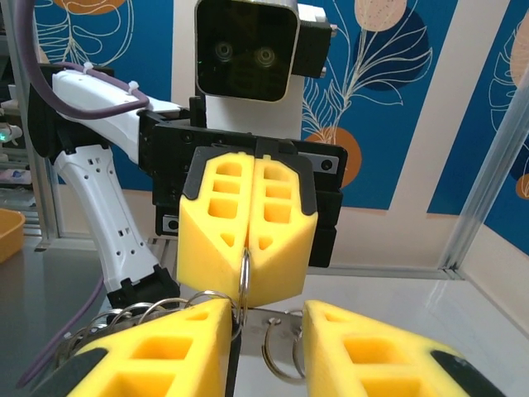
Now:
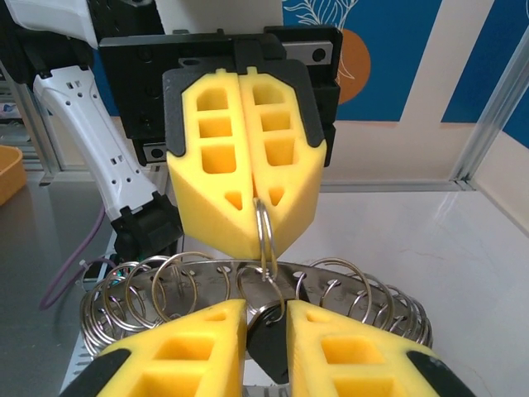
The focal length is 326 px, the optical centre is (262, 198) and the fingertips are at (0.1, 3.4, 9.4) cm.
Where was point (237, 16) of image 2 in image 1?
[266, 127]
